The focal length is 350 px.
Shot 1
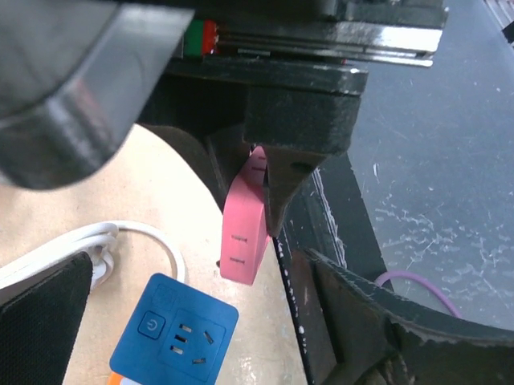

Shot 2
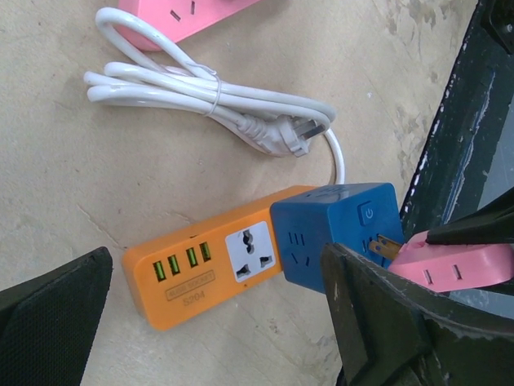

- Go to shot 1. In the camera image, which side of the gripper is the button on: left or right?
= left
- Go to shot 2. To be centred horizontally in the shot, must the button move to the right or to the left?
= left
